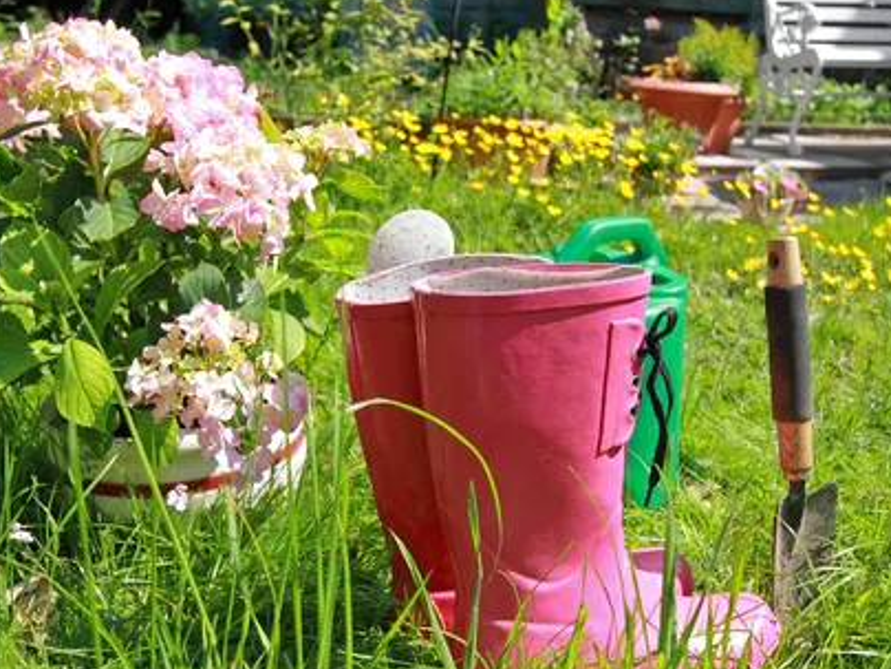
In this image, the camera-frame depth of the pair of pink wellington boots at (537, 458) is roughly 1.302m.
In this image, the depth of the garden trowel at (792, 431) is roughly 1.389m.
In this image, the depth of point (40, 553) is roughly 1.386m.
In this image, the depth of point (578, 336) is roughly 1.284m.
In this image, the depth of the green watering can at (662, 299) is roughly 1.599m.
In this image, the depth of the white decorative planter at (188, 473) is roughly 1.531m.
